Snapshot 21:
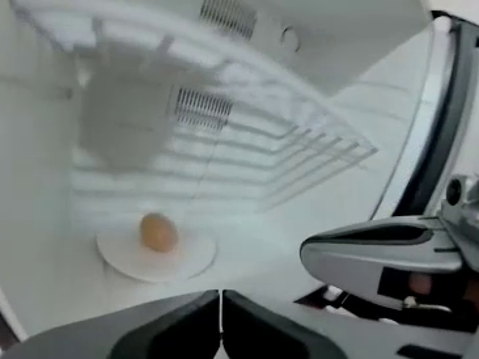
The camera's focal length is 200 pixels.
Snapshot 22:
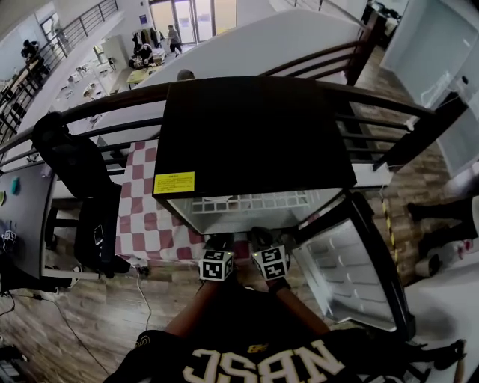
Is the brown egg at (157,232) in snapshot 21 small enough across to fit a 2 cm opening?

No.

